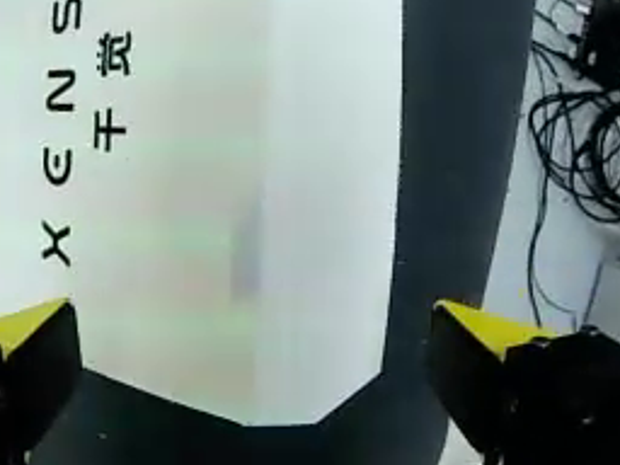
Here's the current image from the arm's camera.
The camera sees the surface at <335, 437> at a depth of 10.3 in.
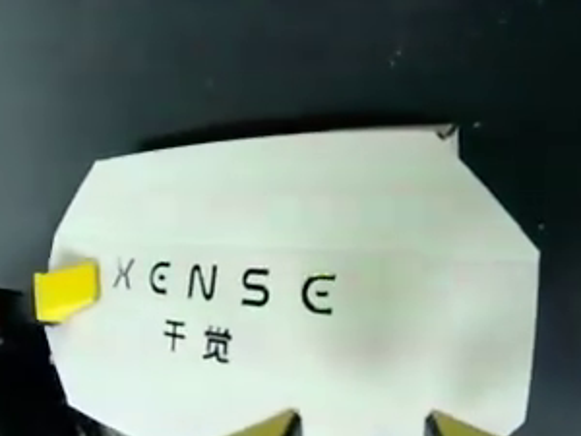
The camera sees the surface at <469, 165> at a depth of 6.7 in.
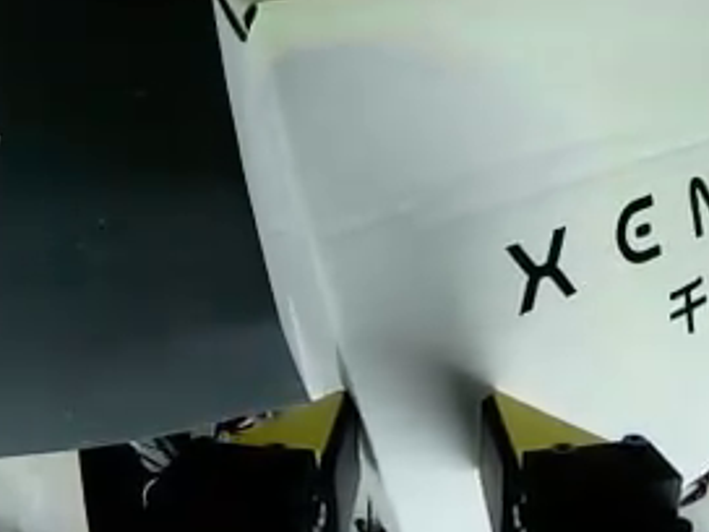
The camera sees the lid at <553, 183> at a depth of 4.3 in.
